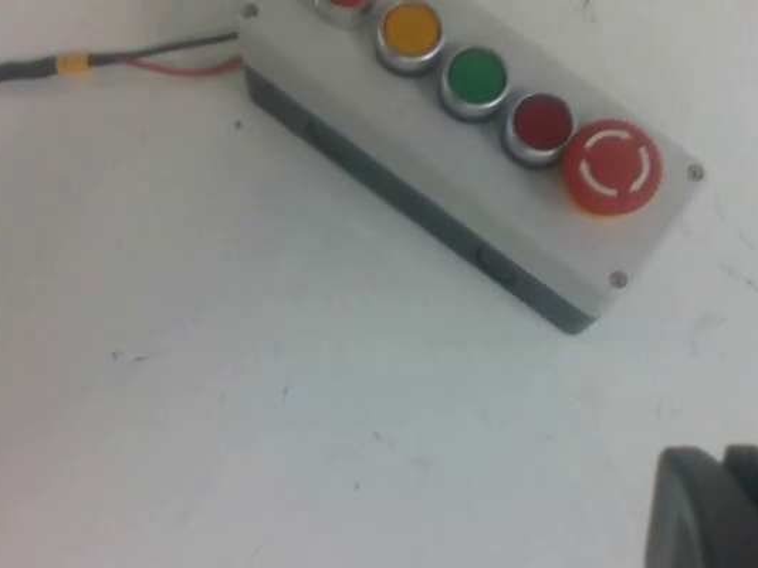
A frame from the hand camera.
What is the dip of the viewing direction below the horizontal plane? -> Roughly 72°.
